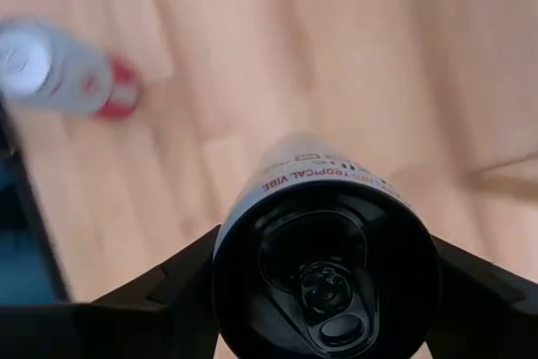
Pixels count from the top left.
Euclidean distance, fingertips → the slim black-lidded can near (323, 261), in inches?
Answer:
1.3
